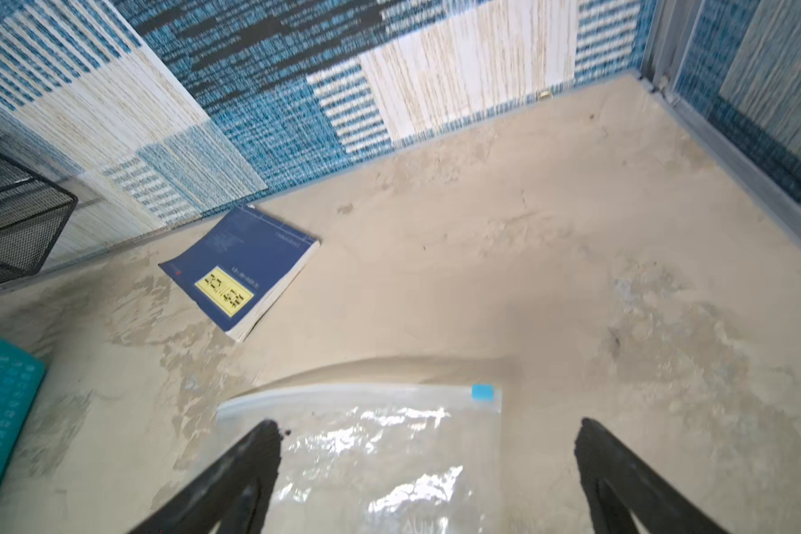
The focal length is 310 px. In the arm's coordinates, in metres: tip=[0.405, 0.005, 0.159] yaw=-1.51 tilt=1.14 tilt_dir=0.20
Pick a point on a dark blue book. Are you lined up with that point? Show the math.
Dark blue book: pixel (242, 264)
Spot straight below the gripper: (487, 479)
Offset right in the image ≈ -0.266 m
Offset up in the image ≈ 0.210 m
Image right, in the arm's axes = (cos(yaw), sin(yaw)) = (cos(-1.51), sin(-1.51)) = (0.061, -0.998)
Image up, in the arm's axes = (-sin(yaw), cos(yaw)) = (0.998, 0.061)
Move = offset right * image right + offset up * image up = -0.266 * (0.061, -0.998) + 0.210 * (0.998, 0.061) = (0.193, 0.278) m
Goal = tip + move = (0.405, 0.005) + (0.193, 0.278) = (0.598, 0.283) m
Distance to move = sqrt(0.193^2 + 0.278^2) = 0.338 m
Lined up (within 0.02 m)? 0.338 >= 0.02, so no
